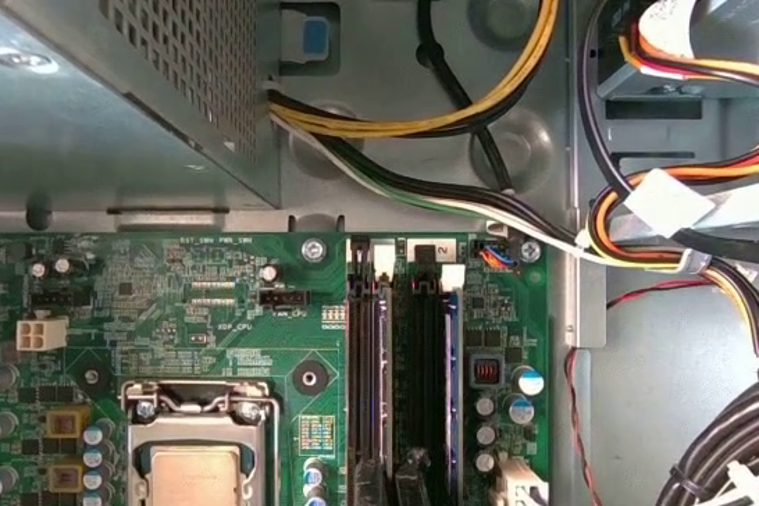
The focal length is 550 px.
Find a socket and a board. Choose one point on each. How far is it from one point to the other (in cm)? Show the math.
Socket: at (196, 490), depth ≈ 18.1 cm
Board: at (191, 309), depth ≈ 18.8 cm
Difference in the image plane ≈ 5.9 cm
Depth difference = 18.8 − 18.1 = 0.7 cm
Straight-line distance = √(difference in the image plane² + depth difference²) = √(5.9² + 0.7²) = 5.9 cm
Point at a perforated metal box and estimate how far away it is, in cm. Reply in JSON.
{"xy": [121, 57], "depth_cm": 7.1}
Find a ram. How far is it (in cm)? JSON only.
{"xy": [384, 377], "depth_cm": 16.7}
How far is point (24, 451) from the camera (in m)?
0.188
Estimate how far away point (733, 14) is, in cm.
12.7
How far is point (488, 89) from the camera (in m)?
0.195
